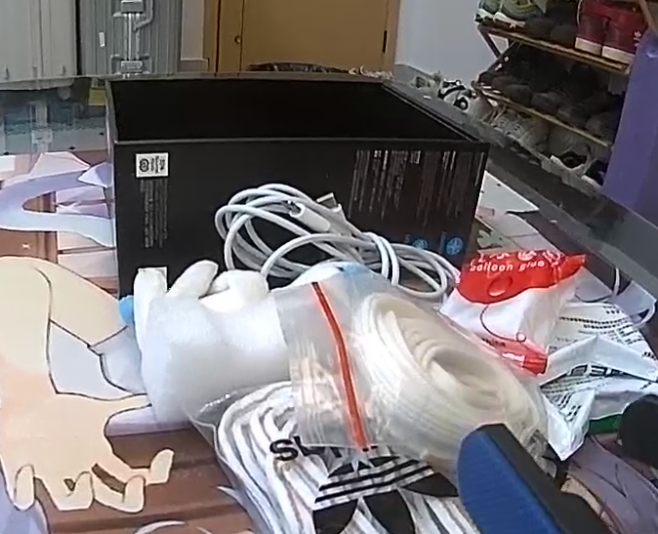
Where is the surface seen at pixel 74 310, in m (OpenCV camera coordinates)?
(-0.108, 0.019, 0.241)

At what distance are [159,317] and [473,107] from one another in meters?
2.079

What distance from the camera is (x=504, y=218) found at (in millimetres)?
396

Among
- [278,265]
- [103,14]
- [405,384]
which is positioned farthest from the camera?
[103,14]

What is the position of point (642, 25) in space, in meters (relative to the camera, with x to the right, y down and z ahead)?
(0.876, -0.623, 1.367)

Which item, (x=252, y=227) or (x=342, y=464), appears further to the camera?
(x=252, y=227)

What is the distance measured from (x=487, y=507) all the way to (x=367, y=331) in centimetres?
7.5

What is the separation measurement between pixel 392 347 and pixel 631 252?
299 mm

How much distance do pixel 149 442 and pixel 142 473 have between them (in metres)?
0.014

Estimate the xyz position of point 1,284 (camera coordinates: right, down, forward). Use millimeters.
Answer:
(-150, 9, 248)

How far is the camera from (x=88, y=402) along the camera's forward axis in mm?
196

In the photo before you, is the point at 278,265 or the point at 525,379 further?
the point at 278,265

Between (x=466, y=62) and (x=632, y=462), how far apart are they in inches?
93.80

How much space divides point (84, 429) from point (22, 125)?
38.1 centimetres

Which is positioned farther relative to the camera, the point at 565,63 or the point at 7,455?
the point at 565,63

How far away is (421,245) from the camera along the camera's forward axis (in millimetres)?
296

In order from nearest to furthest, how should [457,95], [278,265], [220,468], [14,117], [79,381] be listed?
1. [220,468]
2. [79,381]
3. [278,265]
4. [14,117]
5. [457,95]

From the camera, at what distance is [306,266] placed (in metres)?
0.237

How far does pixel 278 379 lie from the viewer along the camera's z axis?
0.192 meters

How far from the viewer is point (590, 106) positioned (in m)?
1.601

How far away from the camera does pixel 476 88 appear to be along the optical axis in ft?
6.439

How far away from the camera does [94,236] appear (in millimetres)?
301

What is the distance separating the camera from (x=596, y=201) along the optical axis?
1.545 feet
